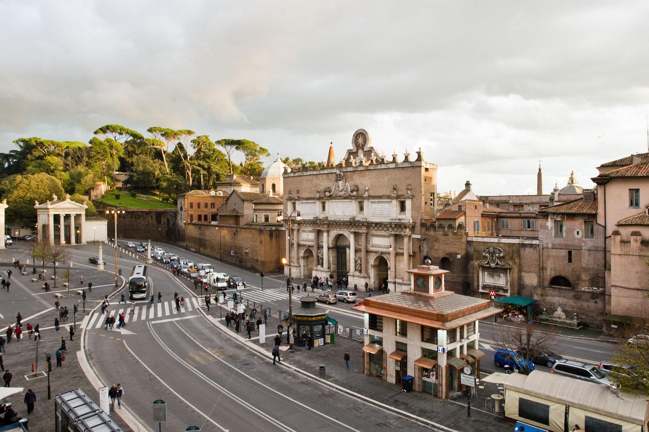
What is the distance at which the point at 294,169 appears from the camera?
198 ft

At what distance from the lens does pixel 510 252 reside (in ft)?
124

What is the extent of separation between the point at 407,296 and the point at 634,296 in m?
18.8

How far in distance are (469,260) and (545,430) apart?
26765 millimetres

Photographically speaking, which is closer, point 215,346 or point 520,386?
point 520,386

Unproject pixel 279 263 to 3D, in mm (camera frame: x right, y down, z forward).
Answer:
(-6339, 6745, 61011)

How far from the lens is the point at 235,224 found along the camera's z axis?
69.7 meters

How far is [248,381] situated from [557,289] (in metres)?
26.4

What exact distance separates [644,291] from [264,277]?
4048 cm

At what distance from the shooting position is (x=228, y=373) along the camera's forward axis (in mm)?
23772

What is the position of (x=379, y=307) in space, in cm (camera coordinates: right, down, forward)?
(293, 488, 2282)

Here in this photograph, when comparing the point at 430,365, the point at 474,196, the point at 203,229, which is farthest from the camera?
the point at 203,229

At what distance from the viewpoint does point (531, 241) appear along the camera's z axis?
1442 inches

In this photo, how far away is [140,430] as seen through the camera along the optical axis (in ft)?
56.3

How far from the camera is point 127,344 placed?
28.8 meters

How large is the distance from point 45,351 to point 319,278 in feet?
103

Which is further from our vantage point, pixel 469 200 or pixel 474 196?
pixel 474 196

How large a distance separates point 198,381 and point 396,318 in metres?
10.7

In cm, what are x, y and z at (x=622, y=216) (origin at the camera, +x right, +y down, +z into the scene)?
(2233, 4, 3175)

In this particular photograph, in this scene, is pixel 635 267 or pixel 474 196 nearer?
pixel 635 267

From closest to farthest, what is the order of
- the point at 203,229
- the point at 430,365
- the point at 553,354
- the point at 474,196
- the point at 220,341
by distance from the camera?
the point at 430,365
the point at 553,354
the point at 220,341
the point at 474,196
the point at 203,229

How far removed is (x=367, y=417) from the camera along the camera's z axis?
1842 cm

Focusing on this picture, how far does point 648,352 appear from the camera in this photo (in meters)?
15.9
